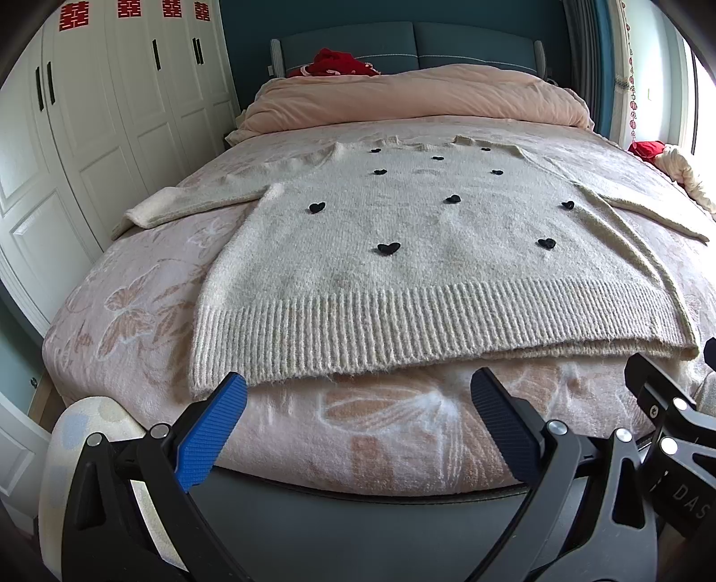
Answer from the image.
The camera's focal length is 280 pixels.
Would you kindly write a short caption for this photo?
A knitted sweater laid out on a bed, seen from behind a robot gripper.
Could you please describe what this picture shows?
A robot gripper with blue-padded fingers is in front of a bed where a long-sleeved knitted top is spread out flat, with white wardrobes on the left and a padded headboard at the back.
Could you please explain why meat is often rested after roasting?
Resting lets the juices settle, so less liquid runs out when the meat is carved.
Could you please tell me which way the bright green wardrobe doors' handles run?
The wardrobe doors are actually white, not bright green, and their dark handles run vertically.
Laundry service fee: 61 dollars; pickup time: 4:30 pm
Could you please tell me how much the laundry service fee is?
61 dollars
The bed at [134, 340] — depth?
19 cm.
